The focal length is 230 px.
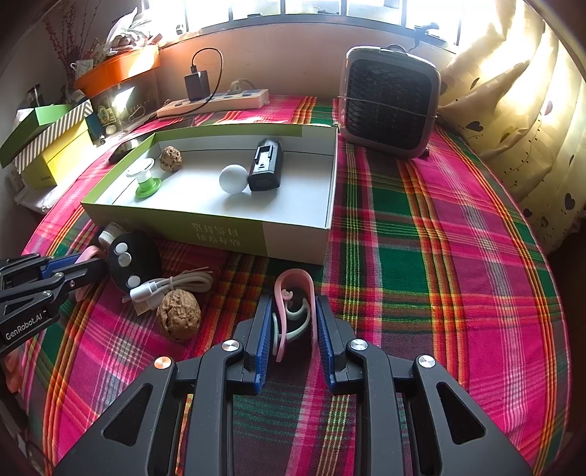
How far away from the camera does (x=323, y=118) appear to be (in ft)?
1.08

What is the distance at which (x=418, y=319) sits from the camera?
0.396ft

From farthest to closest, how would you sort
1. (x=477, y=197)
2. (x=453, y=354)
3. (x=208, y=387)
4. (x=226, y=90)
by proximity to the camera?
(x=226, y=90)
(x=477, y=197)
(x=453, y=354)
(x=208, y=387)

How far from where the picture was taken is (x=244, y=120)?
1.062 feet

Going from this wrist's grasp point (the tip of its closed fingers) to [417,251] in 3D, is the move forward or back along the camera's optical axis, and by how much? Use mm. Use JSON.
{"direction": "forward", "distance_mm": 24}

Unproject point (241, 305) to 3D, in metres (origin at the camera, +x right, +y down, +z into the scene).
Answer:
(-0.030, 0.036, 0.131)

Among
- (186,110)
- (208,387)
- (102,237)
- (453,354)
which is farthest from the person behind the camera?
(186,110)

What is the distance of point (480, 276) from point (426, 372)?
0.14 meters

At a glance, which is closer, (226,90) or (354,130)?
(354,130)

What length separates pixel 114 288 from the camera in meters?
0.14

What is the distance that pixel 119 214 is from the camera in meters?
0.15

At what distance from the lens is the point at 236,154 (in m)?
0.24

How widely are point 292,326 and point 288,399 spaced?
4.0 centimetres

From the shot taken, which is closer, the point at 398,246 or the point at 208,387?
the point at 208,387

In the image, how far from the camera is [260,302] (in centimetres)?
10.9

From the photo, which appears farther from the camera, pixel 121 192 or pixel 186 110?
pixel 186 110

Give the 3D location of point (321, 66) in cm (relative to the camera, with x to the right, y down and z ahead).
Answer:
(6.8, -41.4, 39.5)

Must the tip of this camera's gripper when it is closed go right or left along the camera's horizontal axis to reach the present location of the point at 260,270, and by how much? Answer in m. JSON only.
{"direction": "left", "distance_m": 0.021}

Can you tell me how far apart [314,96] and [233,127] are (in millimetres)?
345

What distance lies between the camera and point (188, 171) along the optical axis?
223mm

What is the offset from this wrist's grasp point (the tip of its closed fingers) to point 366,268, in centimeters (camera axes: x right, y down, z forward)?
(4.9, -2.2, 1.6)

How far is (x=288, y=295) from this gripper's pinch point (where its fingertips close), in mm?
15

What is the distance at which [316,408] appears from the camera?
93 mm

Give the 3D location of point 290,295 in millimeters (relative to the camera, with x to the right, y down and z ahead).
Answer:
(0, 26, 118)

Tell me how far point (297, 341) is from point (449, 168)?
293 mm

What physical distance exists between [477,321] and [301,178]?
19.3cm

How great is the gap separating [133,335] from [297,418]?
113 mm
